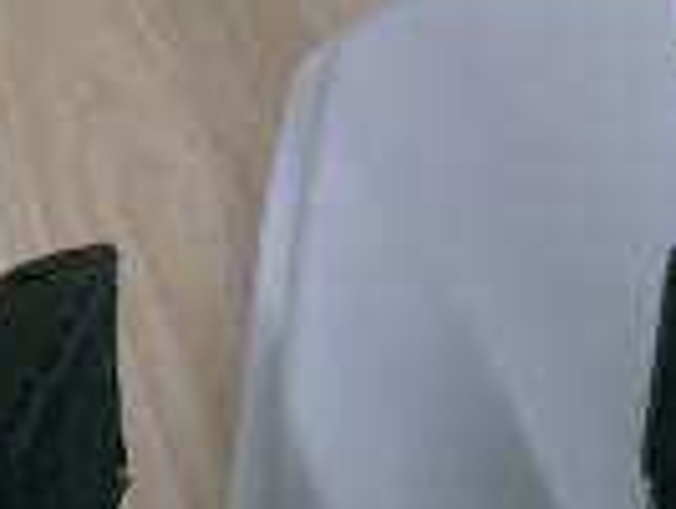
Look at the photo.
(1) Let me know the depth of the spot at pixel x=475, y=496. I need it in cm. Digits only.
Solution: 13.2
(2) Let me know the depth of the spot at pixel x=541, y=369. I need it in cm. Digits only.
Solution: 13.4
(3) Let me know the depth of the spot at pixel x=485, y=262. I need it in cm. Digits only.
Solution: 14.4
